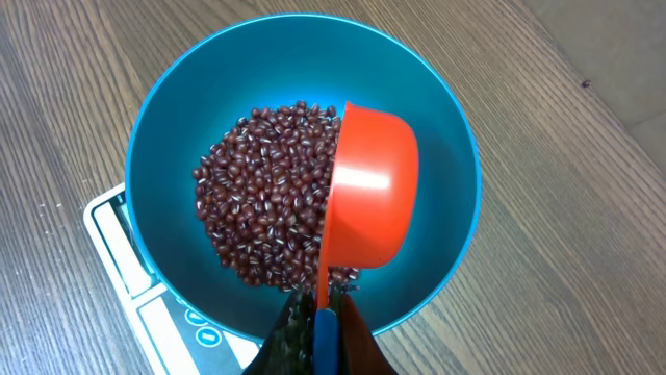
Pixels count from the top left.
Estimate the sideways and vertical offset of the bowl near 146,135 from the gripper's line of sight. Answer in centimeters. Roughly is fine. Just the number. Positive means right and down.

(-9, -3)

sideways move needed to align with the beans near 260,208? Answer in centimeters. Roughly is fine. Just the number. Count right as positive.

-4

Give the depth of the beans near 260,208 relative to the camera. Answer in centimeters. Roughly is fine. Just the number.

19

